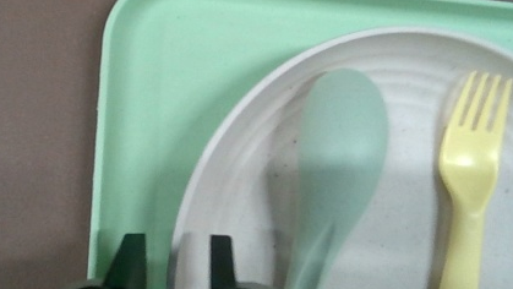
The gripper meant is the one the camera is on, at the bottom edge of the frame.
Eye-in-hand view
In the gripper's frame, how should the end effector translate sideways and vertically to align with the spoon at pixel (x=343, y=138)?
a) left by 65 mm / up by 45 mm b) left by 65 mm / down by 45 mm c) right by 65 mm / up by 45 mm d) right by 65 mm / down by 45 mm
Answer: c)
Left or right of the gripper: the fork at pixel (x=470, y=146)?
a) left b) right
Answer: b)
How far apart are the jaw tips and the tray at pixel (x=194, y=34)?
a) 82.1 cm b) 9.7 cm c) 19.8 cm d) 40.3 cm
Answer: b)
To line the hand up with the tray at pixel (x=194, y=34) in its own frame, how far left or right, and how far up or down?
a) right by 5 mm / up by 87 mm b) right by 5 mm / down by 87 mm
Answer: a)
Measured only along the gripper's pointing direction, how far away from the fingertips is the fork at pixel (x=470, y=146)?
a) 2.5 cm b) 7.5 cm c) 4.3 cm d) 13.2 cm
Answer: c)
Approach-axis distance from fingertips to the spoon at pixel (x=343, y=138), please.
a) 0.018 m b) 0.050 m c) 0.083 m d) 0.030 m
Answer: d)
